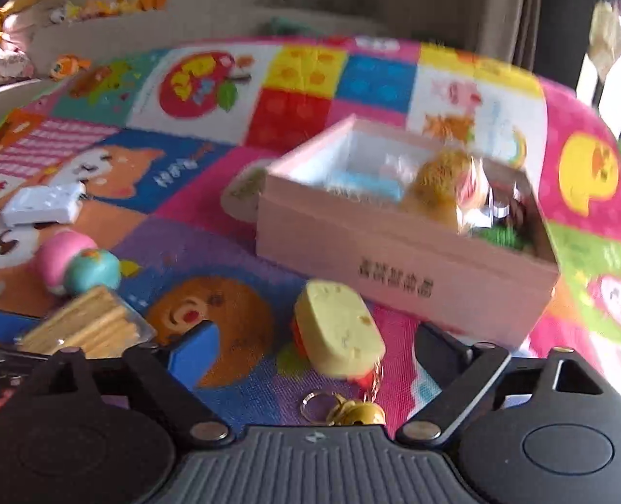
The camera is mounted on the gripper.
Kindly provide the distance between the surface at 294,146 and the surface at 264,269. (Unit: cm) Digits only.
23.4
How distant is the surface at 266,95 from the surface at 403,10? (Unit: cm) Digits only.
91.3
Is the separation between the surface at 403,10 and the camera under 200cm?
yes
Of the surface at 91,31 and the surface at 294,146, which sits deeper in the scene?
surface at 91,31
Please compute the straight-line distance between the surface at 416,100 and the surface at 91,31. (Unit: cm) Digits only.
149.3
